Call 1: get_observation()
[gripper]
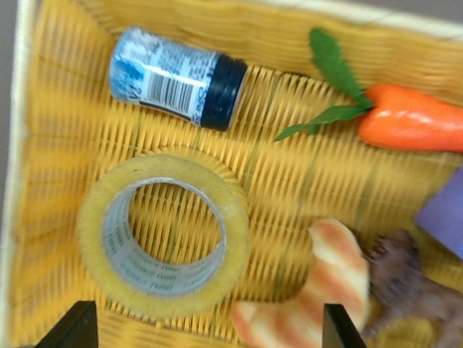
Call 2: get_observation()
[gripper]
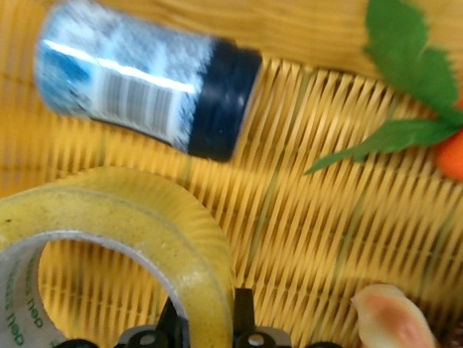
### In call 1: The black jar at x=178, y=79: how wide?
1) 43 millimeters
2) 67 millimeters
1

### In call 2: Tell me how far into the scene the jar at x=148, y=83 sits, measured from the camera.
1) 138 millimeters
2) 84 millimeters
1

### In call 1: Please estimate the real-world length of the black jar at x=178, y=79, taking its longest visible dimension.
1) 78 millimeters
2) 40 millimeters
1

